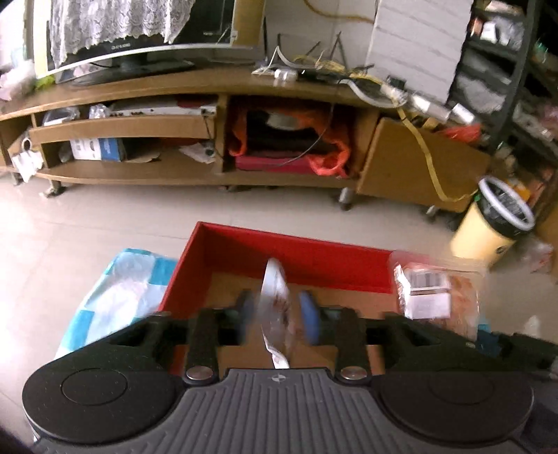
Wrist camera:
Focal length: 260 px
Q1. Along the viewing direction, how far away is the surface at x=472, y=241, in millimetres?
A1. 705 mm

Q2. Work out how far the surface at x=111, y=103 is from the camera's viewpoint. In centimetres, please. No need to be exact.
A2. 55 cm

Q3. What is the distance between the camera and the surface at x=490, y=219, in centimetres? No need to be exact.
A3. 61 cm

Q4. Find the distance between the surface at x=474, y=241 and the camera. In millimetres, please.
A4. 698 mm

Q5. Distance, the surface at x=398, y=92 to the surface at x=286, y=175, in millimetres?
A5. 448 mm

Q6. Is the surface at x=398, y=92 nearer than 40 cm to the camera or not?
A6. No

